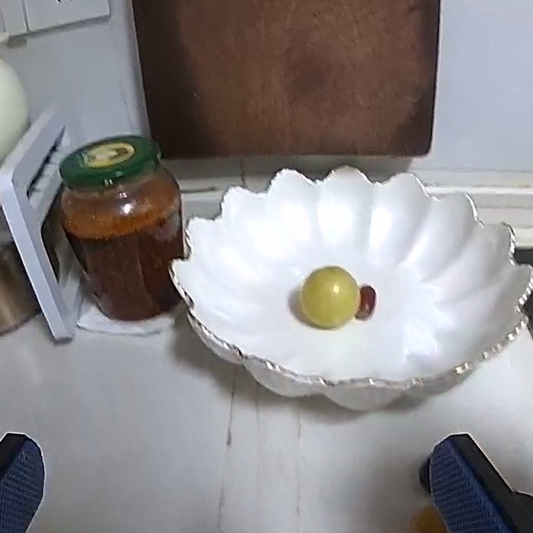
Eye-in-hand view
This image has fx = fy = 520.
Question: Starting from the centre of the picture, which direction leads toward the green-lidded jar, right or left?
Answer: Left

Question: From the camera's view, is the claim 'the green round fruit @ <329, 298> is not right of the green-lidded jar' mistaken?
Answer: Yes

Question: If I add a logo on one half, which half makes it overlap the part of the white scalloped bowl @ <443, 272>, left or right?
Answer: Right

